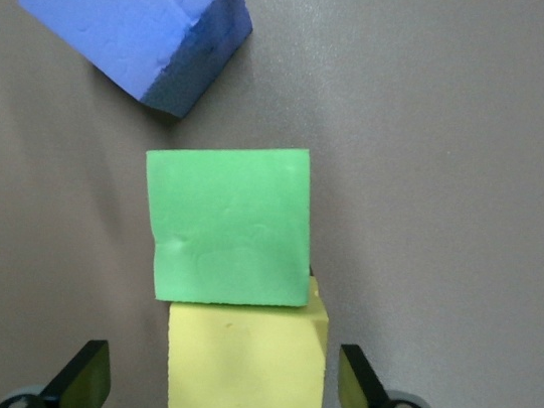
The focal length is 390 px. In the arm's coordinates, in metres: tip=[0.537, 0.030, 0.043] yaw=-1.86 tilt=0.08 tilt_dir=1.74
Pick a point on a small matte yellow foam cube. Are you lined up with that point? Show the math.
Small matte yellow foam cube: pixel (244, 363)
Spot straight below the gripper: (224, 363)
Gap right in the picture: about 0.009 m
Gap up in the picture: about 0.005 m
Picture right, in the arm's axes = (cos(yaw), sin(yaw)) = (cos(-1.86), sin(-1.86)) = (-0.285, -0.958)
Picture up, in the arm's axes = (-sin(yaw), cos(yaw)) = (0.958, -0.285)
Move = gap right * picture right + gap up * picture up = 0.009 * (-0.285, -0.958) + 0.005 * (0.958, -0.285) = (0.002, -0.010) m
Goal = tip + move = (0.537, 0.030) + (0.002, -0.010) = (0.539, 0.020) m
Length of the move = sqrt(0.002^2 + (-0.010)^2) = 0.010 m
Lined up (within 0.02 m)? 0.010 < 0.02, so yes
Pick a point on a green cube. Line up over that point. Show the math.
Green cube: pixel (229, 211)
Spot straight below the gripper: (224, 363)
Gap right in the picture: about 0.004 m
Gap up in the picture: about 0.066 m
Picture right, in the arm's axes = (cos(yaw), sin(yaw)) = (cos(-1.86), sin(-1.86)) = (-0.285, -0.958)
Picture up, in the arm's axes = (-sin(yaw), cos(yaw)) = (0.958, -0.285)
Move = gap right * picture right + gap up * picture up = 0.004 * (-0.285, -0.958) + 0.066 * (0.958, -0.285) = (0.062, -0.023) m
Goal = tip + move = (0.537, 0.030) + (0.062, -0.023) = (0.599, 0.007) m
Length of the move = sqrt(0.062^2 + (-0.023)^2) = 0.066 m
Already lined up (within 0.02 m)? 0.066 >= 0.02, so no
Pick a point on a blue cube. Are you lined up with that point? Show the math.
Blue cube: pixel (160, 30)
Spot straight below the gripper: (224, 363)
Gap right in the picture: about -0.019 m
Gap up in the picture: about 0.131 m
Picture right, in the arm's axes = (cos(yaw), sin(yaw)) = (cos(-1.86), sin(-1.86)) = (-0.285, -0.958)
Picture up, in the arm's axes = (-sin(yaw), cos(yaw)) = (0.958, -0.285)
Move = gap right * picture right + gap up * picture up = -0.019 * (-0.285, -0.958) + 0.131 * (0.958, -0.285) = (0.131, -0.019) m
Goal = tip + move = (0.537, 0.030) + (0.131, -0.019) = (0.668, 0.011) m
Length of the move = sqrt(0.131^2 + (-0.019)^2) = 0.132 m
Lined up (within 0.02 m)? 0.132 >= 0.02, so no
